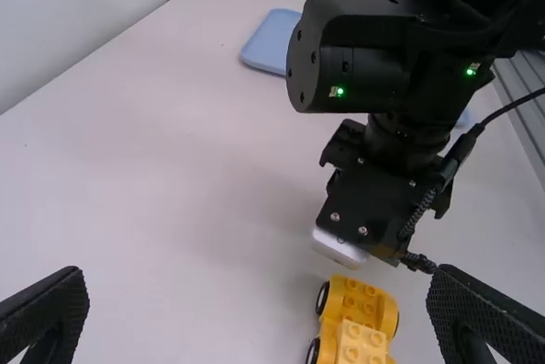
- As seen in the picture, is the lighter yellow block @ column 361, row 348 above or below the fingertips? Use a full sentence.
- In the picture, the lighter yellow block @ column 361, row 348 is below the fingertips.
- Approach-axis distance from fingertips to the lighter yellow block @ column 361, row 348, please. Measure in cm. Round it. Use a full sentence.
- Along the tool axis, the lighter yellow block @ column 361, row 348 sits beyond the tool tip by 9 cm.
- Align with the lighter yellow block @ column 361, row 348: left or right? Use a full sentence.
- Horizontally, the lighter yellow block @ column 361, row 348 is offset from the gripper to the right.
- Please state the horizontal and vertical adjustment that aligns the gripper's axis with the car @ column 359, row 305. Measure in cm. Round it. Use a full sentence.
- To line the gripper up with the car @ column 359, row 305 in its own frame, it should move 8 cm to the right and 16 cm down.
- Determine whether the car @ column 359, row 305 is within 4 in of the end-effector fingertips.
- No
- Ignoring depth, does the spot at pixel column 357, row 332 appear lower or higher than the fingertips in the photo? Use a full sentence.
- In the photo, the spot at pixel column 357, row 332 appears lower than the fingertips.
